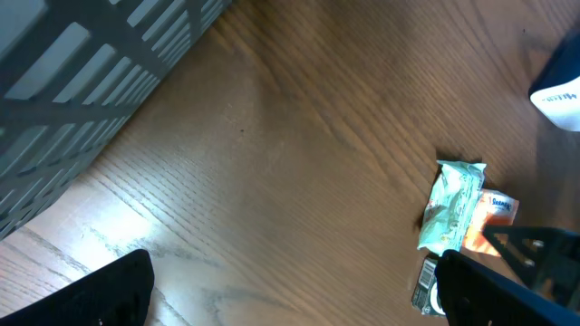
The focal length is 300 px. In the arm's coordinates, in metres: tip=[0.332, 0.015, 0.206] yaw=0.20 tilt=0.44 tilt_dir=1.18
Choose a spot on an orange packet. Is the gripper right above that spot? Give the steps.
Orange packet: pixel (496, 208)
Going straight down, the gripper lands at: (237, 176)
Gap right in the image ≈ 0.301 m
Gap up in the image ≈ -0.041 m
Image right, in the arm's axes = (cos(yaw), sin(yaw)) = (cos(0.20), sin(0.20)) = (0.980, 0.199)
Image up, in the arm's axes = (-sin(yaw), cos(yaw)) = (-0.199, 0.980)
Move = gap right · image right + gap up · image up = 0.301 · (0.980, 0.199) + (-0.041) · (-0.199, 0.980) = (0.303, 0.020) m
Goal = tip + move = (0.332, 0.015) + (0.303, 0.020) = (0.635, 0.035) m
Length of the move = √(0.303² + 0.020²) = 0.304 m
Lined up (within 0.02 m)? 0.304 ≥ 0.02, so no
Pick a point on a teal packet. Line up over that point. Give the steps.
Teal packet: pixel (456, 191)
Going straight down, the gripper lands at: (237, 176)
Gap right in the image ≈ 0.243 m
Gap up in the image ≈ -0.019 m
Image right, in the arm's axes = (cos(yaw), sin(yaw)) = (cos(0.20), sin(0.20)) = (0.980, 0.199)
Image up, in the arm's axes = (-sin(yaw), cos(yaw)) = (-0.199, 0.980)
Move = gap right · image right + gap up · image up = 0.243 · (0.980, 0.199) + (-0.019) · (-0.199, 0.980) = (0.242, 0.030) m
Goal = tip + move = (0.332, 0.015) + (0.242, 0.030) = (0.574, 0.045) m
Length of the move = √(0.242² + 0.030²) = 0.244 m
Already lined up (within 0.02 m)? 0.244 ≥ 0.02, so no
